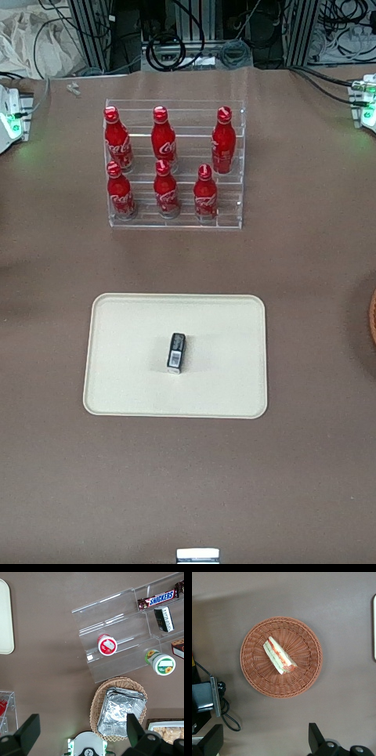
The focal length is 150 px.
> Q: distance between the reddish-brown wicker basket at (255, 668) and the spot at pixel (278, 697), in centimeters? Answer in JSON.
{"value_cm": 14.0}
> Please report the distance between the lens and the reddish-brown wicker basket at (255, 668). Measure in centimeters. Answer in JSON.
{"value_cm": 57.6}
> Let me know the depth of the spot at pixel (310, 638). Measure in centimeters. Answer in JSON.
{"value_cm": 51.8}
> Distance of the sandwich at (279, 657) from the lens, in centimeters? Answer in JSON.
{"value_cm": 47.6}
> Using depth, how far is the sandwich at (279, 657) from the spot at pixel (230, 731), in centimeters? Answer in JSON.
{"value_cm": 42.3}
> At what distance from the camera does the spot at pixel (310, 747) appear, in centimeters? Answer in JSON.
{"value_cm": 13.6}
